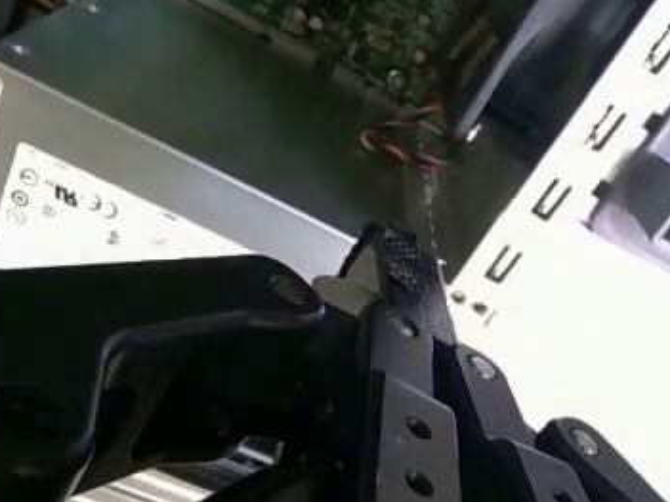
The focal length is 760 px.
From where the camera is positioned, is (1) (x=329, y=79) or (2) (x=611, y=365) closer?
(1) (x=329, y=79)

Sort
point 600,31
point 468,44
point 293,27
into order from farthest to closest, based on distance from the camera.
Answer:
point 293,27
point 468,44
point 600,31

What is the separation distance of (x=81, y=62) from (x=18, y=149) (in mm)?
34

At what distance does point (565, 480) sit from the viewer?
93 mm

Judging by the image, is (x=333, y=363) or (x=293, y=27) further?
(x=293, y=27)

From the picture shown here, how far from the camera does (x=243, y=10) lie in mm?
334

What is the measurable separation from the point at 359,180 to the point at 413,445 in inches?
7.09

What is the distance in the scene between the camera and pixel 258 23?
33.8 centimetres

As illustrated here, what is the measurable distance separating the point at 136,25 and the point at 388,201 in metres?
0.111

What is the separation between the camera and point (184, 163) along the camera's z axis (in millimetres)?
213

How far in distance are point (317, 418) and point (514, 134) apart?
0.429 ft

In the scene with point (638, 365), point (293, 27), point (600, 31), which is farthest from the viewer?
point (638, 365)

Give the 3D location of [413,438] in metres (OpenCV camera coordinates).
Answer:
(0.009, 0.022, 0.088)

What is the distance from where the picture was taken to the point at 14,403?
7.1 centimetres

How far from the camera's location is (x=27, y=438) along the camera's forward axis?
68 millimetres

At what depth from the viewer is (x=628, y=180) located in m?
0.370

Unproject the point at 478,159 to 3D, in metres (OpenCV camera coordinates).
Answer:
(0.049, -0.031, 0.257)

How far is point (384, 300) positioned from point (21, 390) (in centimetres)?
6.8

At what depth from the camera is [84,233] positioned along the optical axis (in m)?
0.225

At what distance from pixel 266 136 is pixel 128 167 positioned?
53 millimetres

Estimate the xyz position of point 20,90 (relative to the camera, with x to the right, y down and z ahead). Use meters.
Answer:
(-0.083, -0.042, 0.205)

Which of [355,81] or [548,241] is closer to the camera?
[548,241]

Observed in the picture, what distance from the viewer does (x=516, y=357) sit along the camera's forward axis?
424 mm
